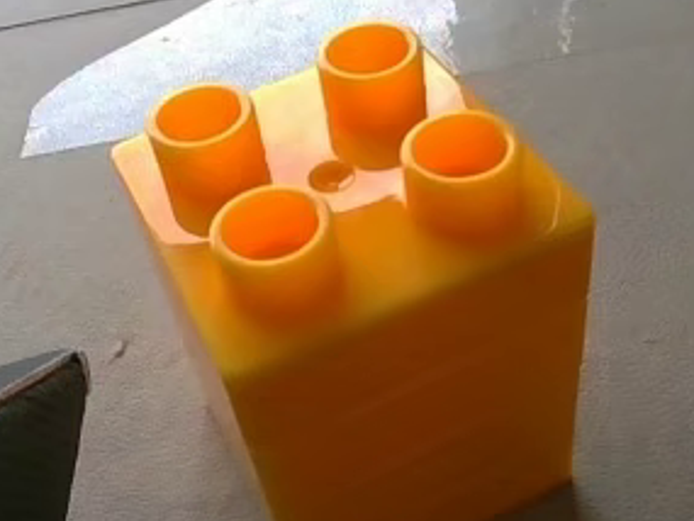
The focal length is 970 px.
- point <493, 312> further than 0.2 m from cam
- no
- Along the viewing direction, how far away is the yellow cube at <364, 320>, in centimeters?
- ~7.3 cm
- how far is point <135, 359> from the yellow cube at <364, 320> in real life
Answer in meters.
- ~0.054 m
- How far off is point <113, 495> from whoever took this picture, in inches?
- ~4.1 in
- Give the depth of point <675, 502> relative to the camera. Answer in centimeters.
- ~9.6 cm
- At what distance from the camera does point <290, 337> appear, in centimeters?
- ~7.2 cm
